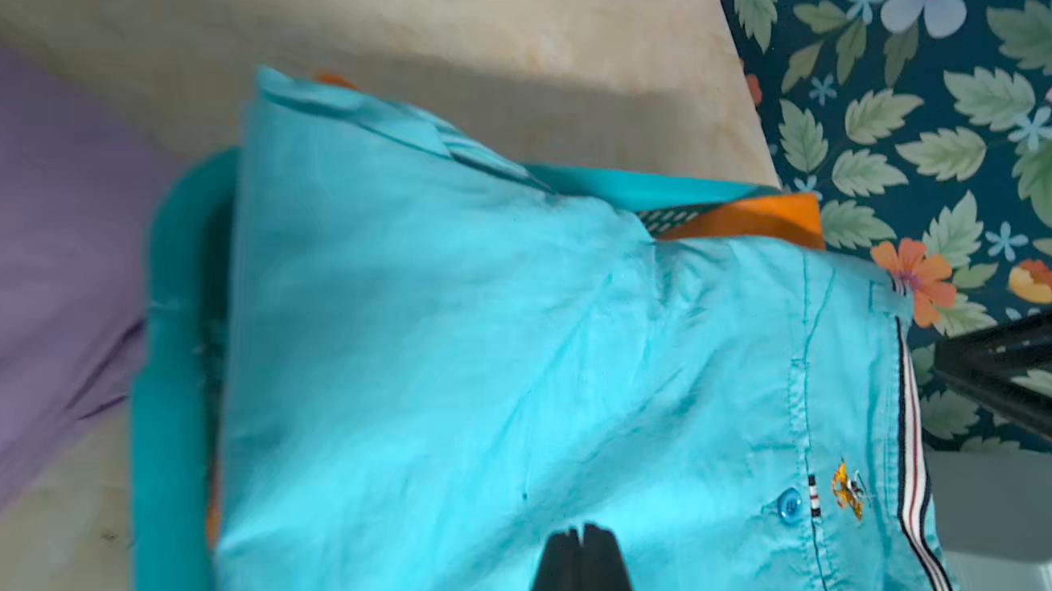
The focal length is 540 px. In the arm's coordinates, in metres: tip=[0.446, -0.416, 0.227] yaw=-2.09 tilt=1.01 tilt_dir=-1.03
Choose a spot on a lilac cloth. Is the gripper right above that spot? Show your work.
Lilac cloth: at (0, 185)
Going straight down, the gripper lands at: (430, 520)
Gap right in the picture ≈ -0.129 m
Gap up in the picture ≈ 0.105 m
Picture right, in the arm's axes = (cos(yaw), sin(yaw)) = (cos(-2.09), sin(-2.09)) = (-0.496, -0.868)
Picture up, in the arm's axes = (-sin(yaw), cos(yaw)) = (0.868, -0.496)
Move = gap right × picture right + gap up × picture up = -0.129 × (-0.496, -0.868) + 0.105 × (0.868, -0.496) = (0.155, 0.060) m
Target = tip + move = (0.446, -0.416) + (0.155, 0.060) = (0.601, -0.356) m
Distance to move = √(0.155² + 0.060²) = 0.166 m
Lined up (within 0.02 m)? 0.166 ≥ 0.02, so no
